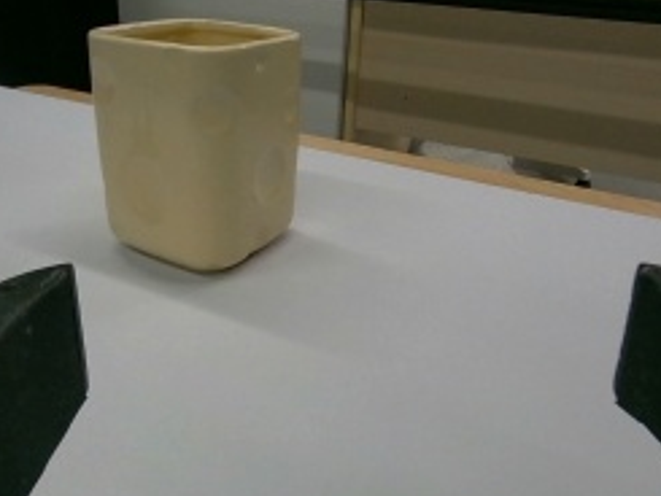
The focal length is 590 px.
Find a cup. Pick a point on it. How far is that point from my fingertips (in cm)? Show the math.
Where the fingertips would meet: pixel (344, 284), depth ≈ 11.2 cm
Cup: pixel (192, 141), depth ≈ 25.2 cm
Ahead = object depth - fingertip depth = 25.2 - 11.2 = 14.0 cm
Right of the fingertips ≈ -5.4 cm
Down from the fingertips ≈ -5.3 cm
Total distance = √(ahead² + right² + down²) = √(14.0² + (-5.4)² + (-5.3)²) = 15.9 cm
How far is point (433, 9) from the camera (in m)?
1.366
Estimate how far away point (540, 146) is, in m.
1.388
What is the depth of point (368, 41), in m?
1.472
